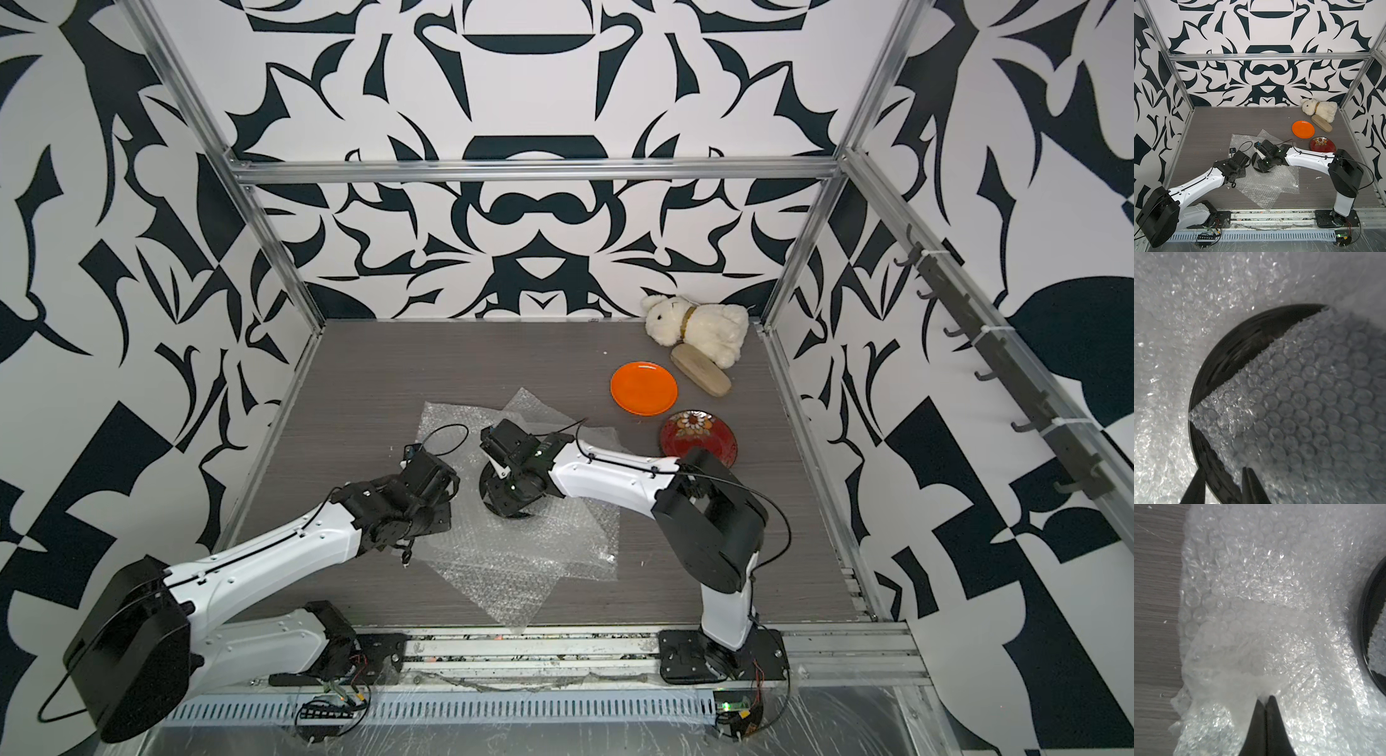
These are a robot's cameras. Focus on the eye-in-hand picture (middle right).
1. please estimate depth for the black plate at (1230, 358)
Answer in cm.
11.8 cm
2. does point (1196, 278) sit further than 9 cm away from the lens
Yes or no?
Yes
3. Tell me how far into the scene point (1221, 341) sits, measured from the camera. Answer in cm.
11.6 cm
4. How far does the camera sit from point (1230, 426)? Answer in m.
0.106 m
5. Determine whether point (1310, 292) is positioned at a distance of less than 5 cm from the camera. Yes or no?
No
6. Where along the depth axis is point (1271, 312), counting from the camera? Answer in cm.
11.9 cm
